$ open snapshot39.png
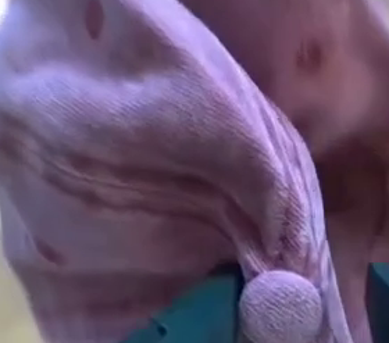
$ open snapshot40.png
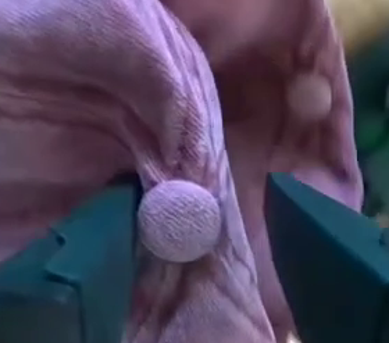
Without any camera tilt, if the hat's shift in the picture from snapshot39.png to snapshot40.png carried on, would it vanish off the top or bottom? top
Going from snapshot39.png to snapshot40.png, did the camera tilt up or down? down
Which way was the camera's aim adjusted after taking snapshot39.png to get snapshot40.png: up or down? down
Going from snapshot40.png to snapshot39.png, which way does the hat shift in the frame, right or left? right
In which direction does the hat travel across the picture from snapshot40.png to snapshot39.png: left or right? right
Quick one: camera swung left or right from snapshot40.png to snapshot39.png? left
